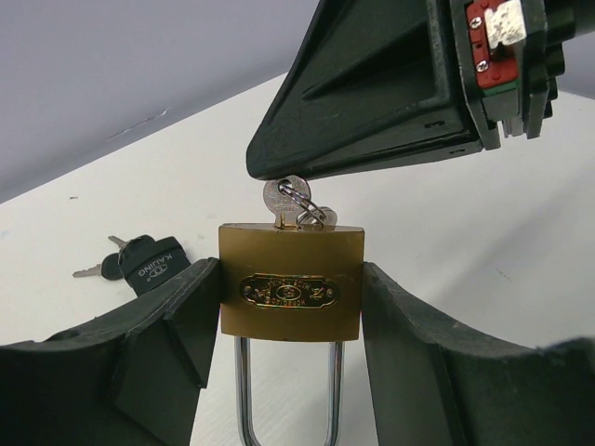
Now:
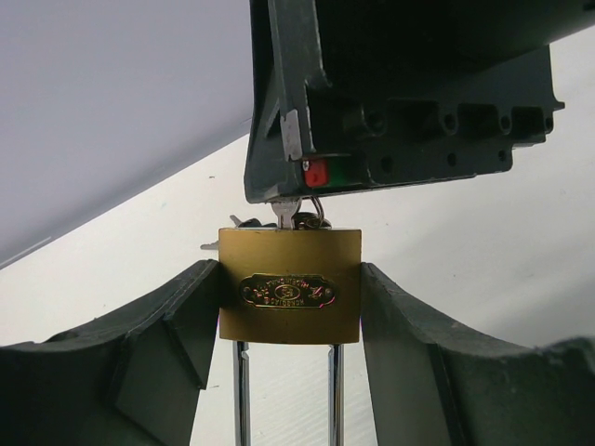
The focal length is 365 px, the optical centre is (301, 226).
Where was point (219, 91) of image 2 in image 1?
[75, 103]
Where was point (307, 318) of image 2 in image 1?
moved
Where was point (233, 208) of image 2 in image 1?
[110, 229]
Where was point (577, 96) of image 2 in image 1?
hidden
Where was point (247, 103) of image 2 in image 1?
[110, 119]
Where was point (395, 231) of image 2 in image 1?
hidden
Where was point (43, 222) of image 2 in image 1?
out of view
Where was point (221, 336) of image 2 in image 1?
moved
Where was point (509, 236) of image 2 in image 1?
[397, 227]
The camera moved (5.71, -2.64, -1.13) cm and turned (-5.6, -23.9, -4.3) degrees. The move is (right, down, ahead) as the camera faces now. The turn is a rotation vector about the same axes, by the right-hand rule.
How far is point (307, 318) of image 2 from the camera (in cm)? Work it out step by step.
Same point in image 1: it moved, so can't triangulate
Estimated depth ≈ 13.9 cm
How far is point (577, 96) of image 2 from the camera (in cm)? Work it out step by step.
Same point in image 1: hidden, so can't triangulate
Estimated depth ≈ 35.9 cm
